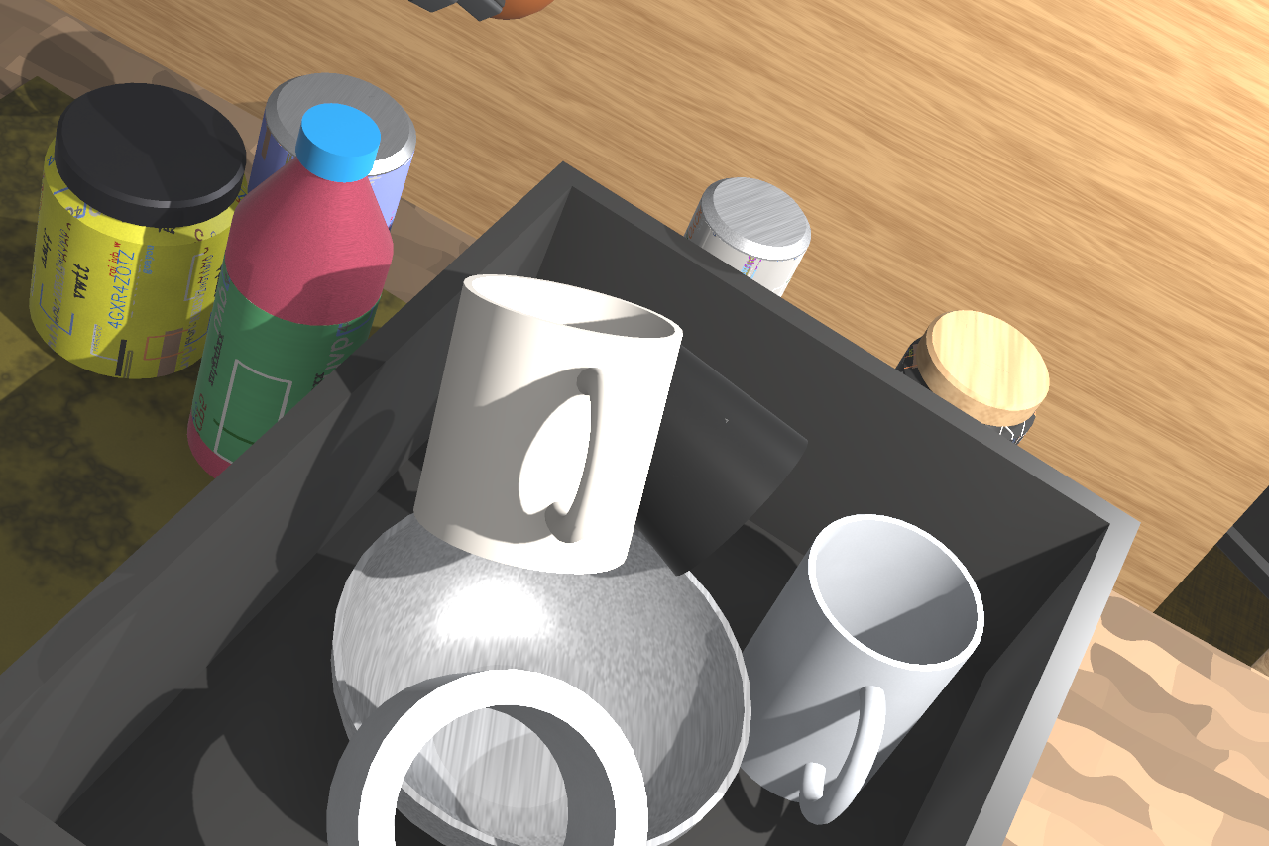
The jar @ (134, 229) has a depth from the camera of 72.5 centimeters.
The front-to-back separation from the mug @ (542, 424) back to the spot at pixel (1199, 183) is 50.3 centimeters.
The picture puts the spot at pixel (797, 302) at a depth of 129.8 centimeters.
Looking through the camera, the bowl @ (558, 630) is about 76.1 centimeters away.
